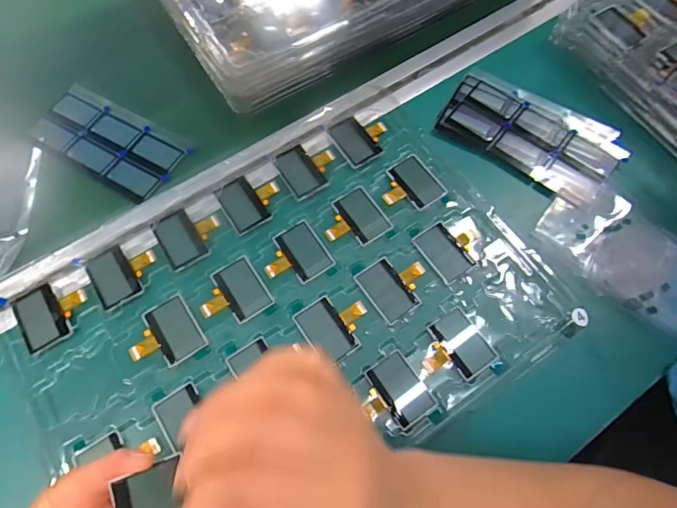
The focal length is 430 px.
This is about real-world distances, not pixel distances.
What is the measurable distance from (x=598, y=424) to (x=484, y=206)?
17.7 cm

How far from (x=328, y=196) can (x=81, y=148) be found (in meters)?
0.224

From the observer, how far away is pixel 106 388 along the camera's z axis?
0.298 m

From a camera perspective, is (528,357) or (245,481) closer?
(245,481)

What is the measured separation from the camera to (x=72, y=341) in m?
0.307

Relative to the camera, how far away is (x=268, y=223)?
344 millimetres

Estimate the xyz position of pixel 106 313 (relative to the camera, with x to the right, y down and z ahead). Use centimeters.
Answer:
(-17.1, 4.4, 31.5)

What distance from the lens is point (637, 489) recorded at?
23.2 cm

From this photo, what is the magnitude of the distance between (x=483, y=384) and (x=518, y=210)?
0.147 m

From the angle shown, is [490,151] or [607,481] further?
[490,151]

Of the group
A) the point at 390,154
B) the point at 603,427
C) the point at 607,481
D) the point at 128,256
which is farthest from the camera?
the point at 390,154

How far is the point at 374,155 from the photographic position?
0.368 metres

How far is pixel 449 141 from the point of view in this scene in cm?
37.5

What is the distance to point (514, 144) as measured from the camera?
0.376 metres

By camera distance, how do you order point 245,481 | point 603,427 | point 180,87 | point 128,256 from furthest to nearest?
point 180,87, point 128,256, point 603,427, point 245,481

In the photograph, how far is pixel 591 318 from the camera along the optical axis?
312mm

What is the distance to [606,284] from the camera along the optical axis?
0.327 meters

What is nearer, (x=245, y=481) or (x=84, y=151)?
(x=245, y=481)

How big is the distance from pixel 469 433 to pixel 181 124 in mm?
349

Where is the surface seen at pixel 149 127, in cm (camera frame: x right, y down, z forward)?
(-17.2, -11.5, 39.0)

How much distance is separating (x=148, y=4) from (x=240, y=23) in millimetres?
123

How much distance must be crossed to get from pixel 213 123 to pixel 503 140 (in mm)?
260

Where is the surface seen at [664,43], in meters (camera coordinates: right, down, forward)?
(0.292, -0.188, 0.384)
